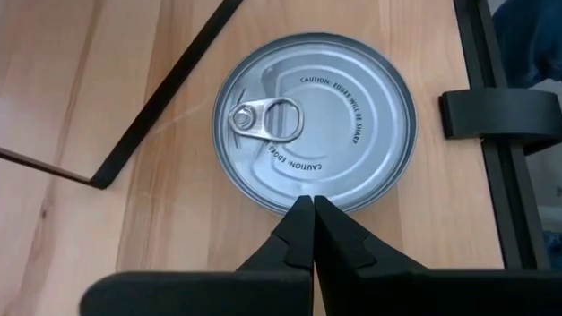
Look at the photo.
Between point (438, 189) and point (55, 29), which is at greater depth? Reply in plain English. -> Probably point (55, 29).
Distance from point (301, 217) to point (70, 267) (centimeters)? Reply in plain English. -> 13.6 cm
Let me know the depth of point (497, 83). Use centimeters. Reply in plain English. -> 16.3 cm.
Find the depth of point (70, 267). Use centimeters. Reply in plain English. -> Approximately 14.7 cm.
What's the depth of point (301, 217) in this frame (centimeters)? Reply in plain English. -> Point (301, 217) sits about 8.5 cm away.
Point (185, 252) — depth (centimeters)? Reply in plain English. -> Looks like 14.7 cm.
Estimate the true distance between point (55, 29) and point (497, 83). Use centimeters. Reply in plain English. -> Straight line: 28.0 cm.
What's the z-distance of point (63, 246) from the camera (centimeters)? Reply in plain English. -> About 15.1 cm from the camera.
